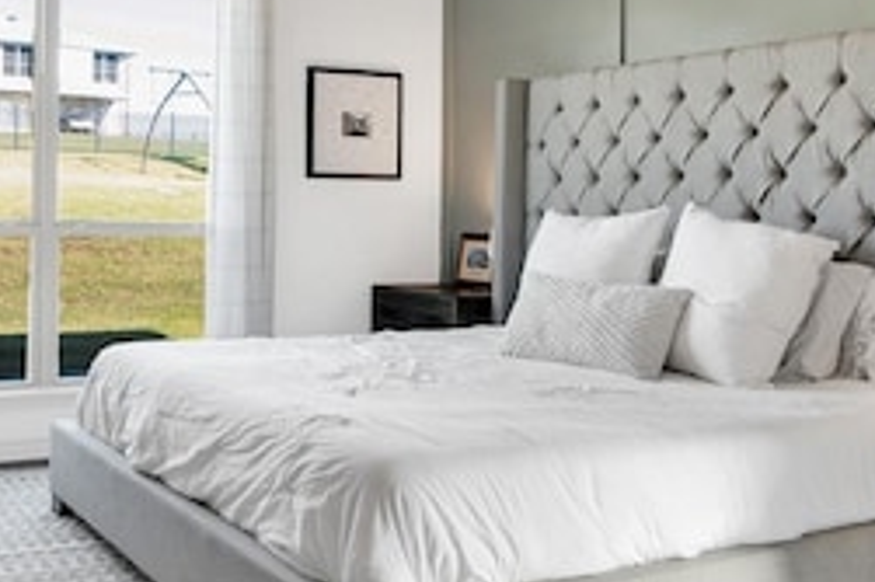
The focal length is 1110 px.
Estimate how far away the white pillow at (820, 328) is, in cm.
342.2
